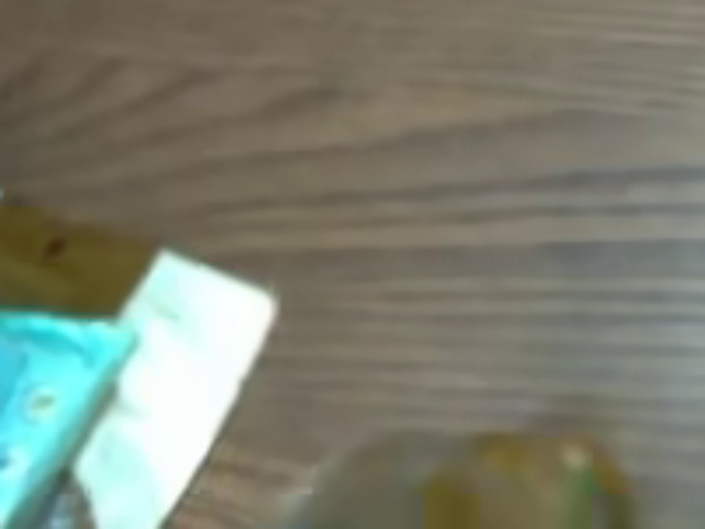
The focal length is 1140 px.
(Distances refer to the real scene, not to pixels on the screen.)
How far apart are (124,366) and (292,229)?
0.221 ft

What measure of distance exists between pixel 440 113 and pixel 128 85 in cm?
11.4

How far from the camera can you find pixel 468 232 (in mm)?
343

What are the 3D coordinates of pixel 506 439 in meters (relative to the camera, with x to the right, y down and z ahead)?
(0.043, 0.048, 0.309)

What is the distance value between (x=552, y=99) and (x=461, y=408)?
0.096 metres

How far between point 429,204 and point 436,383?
5.5 centimetres

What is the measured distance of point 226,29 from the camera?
390 millimetres

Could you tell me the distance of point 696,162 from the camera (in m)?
0.316

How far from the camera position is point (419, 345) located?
344mm

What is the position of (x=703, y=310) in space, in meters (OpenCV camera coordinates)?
(0.098, 0.013, 0.309)

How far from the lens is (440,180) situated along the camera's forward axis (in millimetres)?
349

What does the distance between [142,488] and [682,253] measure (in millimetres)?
182

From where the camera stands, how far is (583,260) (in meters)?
0.326

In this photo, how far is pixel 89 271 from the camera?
0.386 meters

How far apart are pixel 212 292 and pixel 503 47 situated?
120 mm

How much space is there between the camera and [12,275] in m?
0.391

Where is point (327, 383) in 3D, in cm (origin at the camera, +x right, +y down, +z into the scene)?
(-0.6, 3.7, 35.5)

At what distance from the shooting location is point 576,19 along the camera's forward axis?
0.338m
